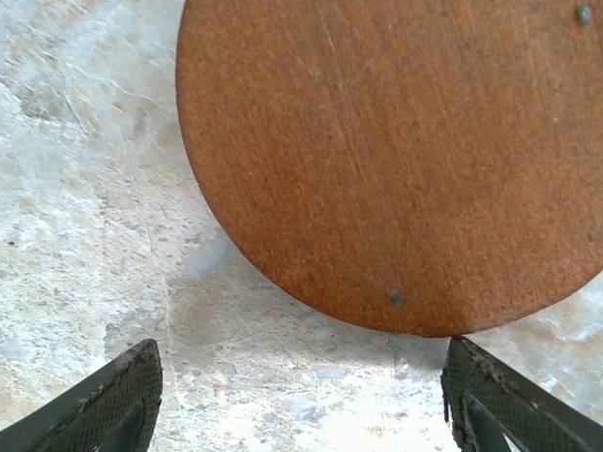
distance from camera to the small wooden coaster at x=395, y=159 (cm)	8.1
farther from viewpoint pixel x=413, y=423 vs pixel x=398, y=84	pixel x=413, y=423
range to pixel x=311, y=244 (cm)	8.4
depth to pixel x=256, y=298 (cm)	9.8
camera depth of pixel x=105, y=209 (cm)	9.6
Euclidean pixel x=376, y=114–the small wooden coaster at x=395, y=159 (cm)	1.0
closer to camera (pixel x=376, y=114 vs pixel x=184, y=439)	pixel x=376, y=114
